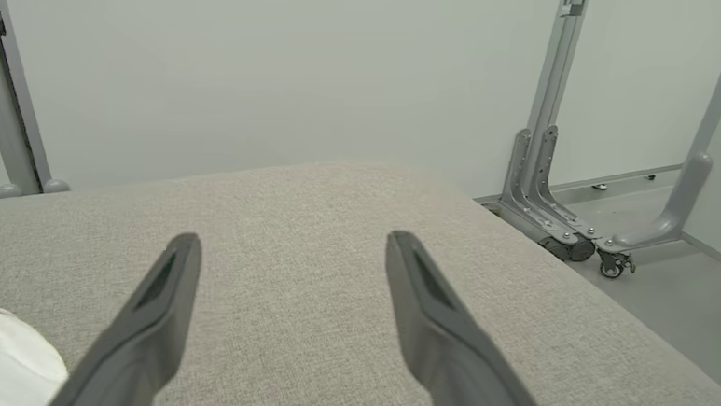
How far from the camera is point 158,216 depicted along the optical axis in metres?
0.38

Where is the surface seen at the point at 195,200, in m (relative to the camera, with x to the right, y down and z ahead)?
(-0.154, -0.002, 0.418)

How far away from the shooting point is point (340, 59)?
2.683 feet

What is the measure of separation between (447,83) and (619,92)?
0.48 meters

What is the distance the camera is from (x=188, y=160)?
0.79 m

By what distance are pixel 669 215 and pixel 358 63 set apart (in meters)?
0.70

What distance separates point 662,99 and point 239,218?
3.992 ft

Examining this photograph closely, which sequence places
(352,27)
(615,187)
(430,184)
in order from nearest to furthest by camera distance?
(430,184) → (352,27) → (615,187)

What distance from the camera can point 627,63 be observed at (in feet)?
3.68

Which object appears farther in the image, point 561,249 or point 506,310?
point 561,249

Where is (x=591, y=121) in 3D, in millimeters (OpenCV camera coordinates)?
(537, -193, 1172)

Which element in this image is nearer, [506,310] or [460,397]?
[460,397]

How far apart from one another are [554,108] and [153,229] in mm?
952

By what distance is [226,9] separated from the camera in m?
0.69

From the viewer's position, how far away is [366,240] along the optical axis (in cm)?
38.2

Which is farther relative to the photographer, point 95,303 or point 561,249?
point 561,249

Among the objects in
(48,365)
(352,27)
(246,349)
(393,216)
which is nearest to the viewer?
(48,365)

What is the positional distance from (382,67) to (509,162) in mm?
427

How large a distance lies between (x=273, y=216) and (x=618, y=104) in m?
1.06

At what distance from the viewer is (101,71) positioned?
65.4cm

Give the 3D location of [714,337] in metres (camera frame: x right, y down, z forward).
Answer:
(0.638, 0.242, 0.951)

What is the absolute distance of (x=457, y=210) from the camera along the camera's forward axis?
460mm

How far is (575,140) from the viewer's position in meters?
1.18
